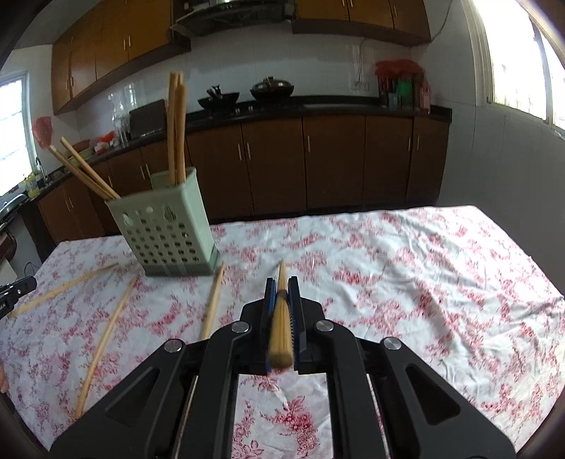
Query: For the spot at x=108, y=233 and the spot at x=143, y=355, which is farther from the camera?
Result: spot at x=108, y=233
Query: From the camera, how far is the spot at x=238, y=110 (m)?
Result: 1.35
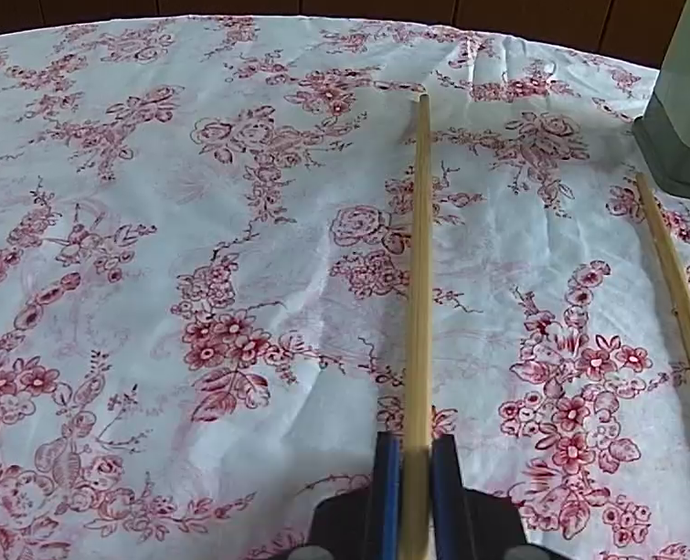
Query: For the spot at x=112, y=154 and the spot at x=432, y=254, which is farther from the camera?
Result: spot at x=112, y=154
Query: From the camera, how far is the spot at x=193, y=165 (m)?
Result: 0.20
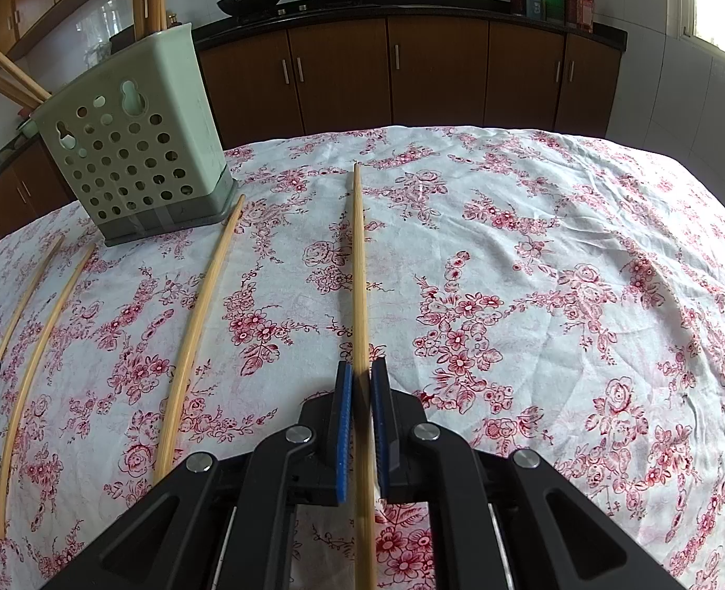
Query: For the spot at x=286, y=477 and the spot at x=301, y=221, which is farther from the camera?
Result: spot at x=301, y=221
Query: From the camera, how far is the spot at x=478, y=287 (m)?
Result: 0.16
